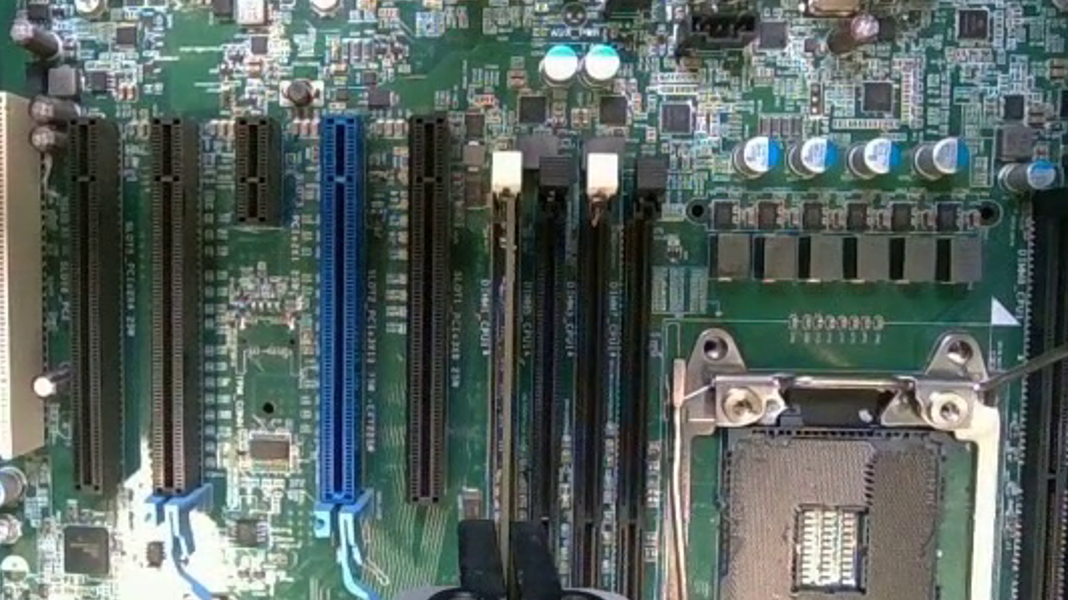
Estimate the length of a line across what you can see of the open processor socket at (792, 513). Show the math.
Actual span ≈ 7.6 cm
Edges: (673, 512), (999, 517)
Span in pixels = sqrt((999 - 673)^2 + (517 - 512)^2) = 326 px
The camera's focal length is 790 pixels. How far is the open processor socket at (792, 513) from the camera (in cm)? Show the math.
Depth = focal length * actual span / span in pixels = 790 * 7.6 / 326 = 18.4 cm
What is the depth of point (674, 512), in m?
0.18
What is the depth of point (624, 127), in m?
0.19
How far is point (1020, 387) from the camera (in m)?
0.18
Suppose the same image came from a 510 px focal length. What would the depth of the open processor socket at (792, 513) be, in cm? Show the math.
Depth = focal length * actual span / span in pixels = 510 * 7.6 / 326 = 11.9 cm
